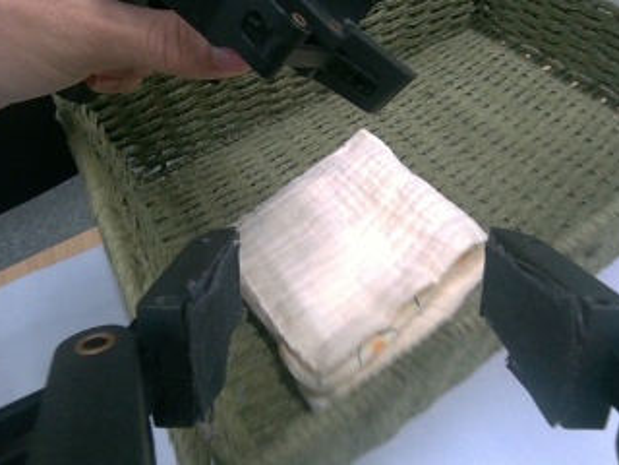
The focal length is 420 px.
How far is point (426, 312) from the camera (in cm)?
23.4
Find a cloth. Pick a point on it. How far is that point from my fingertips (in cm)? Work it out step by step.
Where the fingertips would meet: pixel (359, 256), depth ≈ 11.2 cm
Cloth: pixel (362, 247), depth ≈ 25.5 cm
Forward = object depth - fingertip depth = 25.5 - 11.2 = 14.3 cm
Right of the fingertips ≈ 1.3 cm
Down from the fingertips ≈ 0.3 cm
Total distance = √(forward² + right² + down²) = √(14.3² + 1.3² + 0.3²) = 14.4 cm
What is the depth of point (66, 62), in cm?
16.7
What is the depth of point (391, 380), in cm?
12.0
